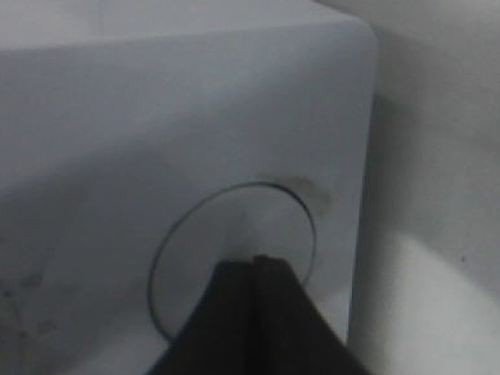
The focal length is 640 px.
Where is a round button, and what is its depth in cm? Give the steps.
Position in the image: (196, 254)
Opposite edges: (146, 287), (311, 214)
Size in pixels = √((311 − 146)² + (287 − 214)²) = 180 px
Physical size ≈ 3.5 cm
Depth = focal length × physical size ÷ size in pixels = 640 × 3.5 ÷ 180 = 12.4 cm
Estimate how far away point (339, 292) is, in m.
0.142
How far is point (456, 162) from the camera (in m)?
0.130
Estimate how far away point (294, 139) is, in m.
0.120
